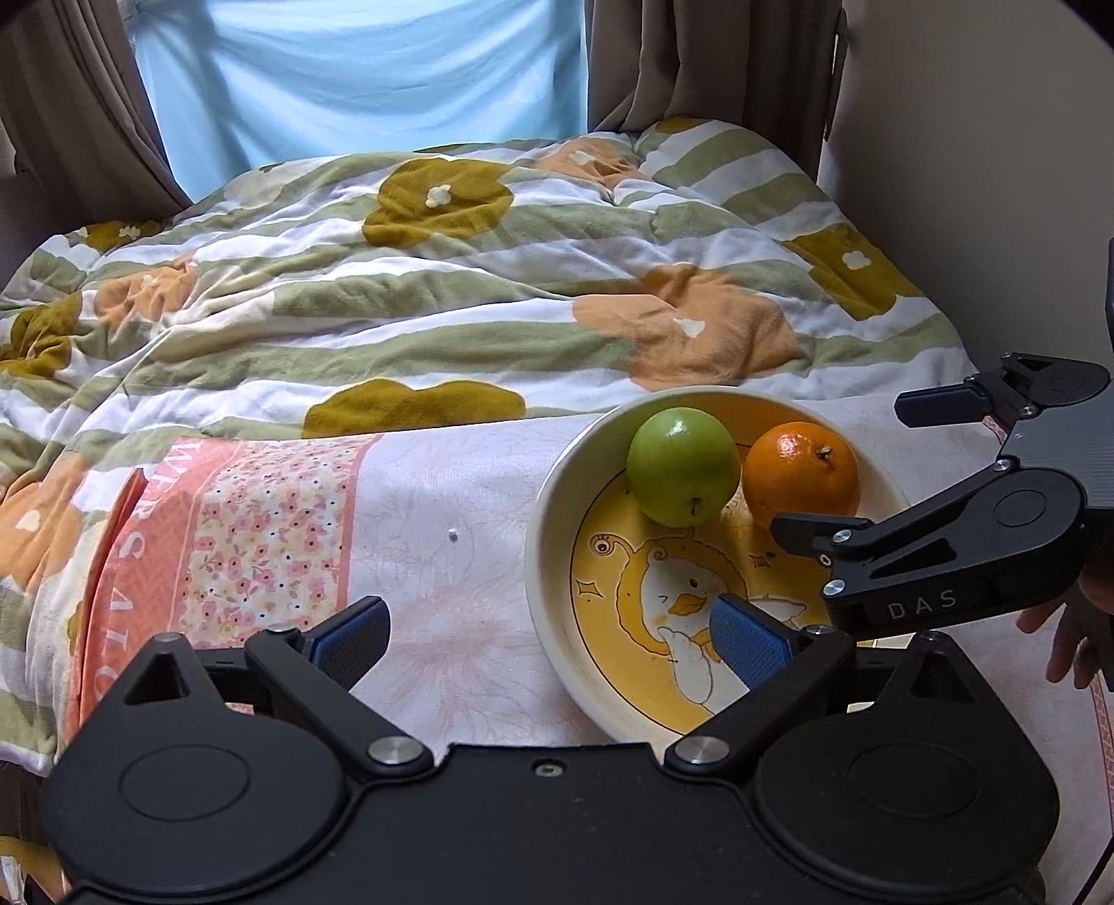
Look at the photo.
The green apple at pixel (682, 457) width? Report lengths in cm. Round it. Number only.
5

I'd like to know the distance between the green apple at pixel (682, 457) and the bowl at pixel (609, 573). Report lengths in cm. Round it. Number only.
6

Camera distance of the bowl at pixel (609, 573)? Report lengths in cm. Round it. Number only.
24

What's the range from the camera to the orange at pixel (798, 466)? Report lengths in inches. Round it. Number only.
8

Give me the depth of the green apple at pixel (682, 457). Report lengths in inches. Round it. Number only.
9

